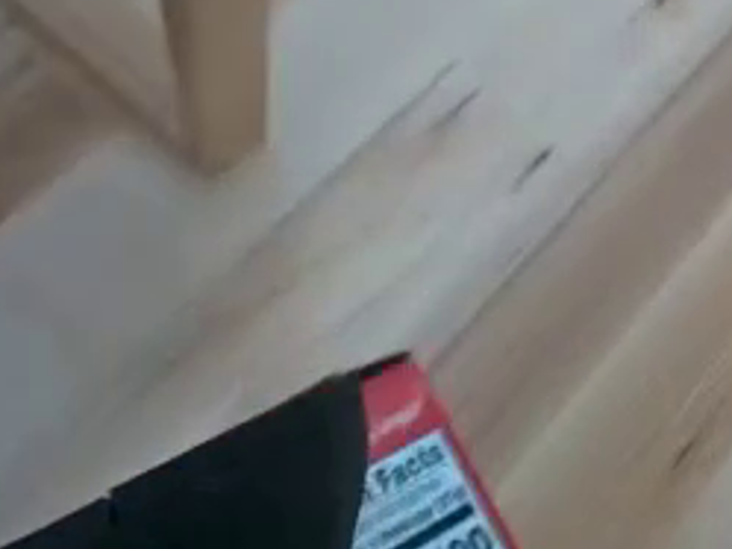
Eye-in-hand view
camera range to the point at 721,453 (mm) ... 257
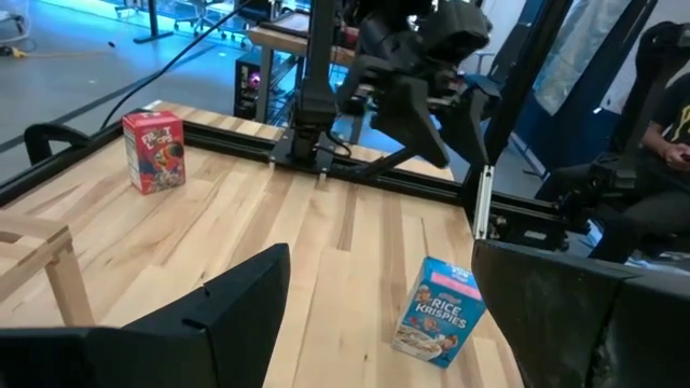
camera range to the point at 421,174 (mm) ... 822
